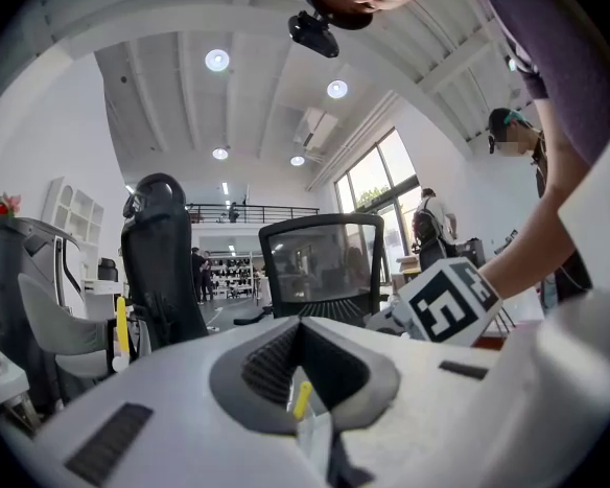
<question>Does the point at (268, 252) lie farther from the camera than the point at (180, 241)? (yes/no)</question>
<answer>Yes</answer>
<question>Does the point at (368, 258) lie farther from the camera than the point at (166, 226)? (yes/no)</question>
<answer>Yes</answer>
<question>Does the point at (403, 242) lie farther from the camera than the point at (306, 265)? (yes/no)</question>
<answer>Yes</answer>
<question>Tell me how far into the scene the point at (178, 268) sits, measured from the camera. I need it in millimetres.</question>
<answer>The depth is 375 mm.</answer>
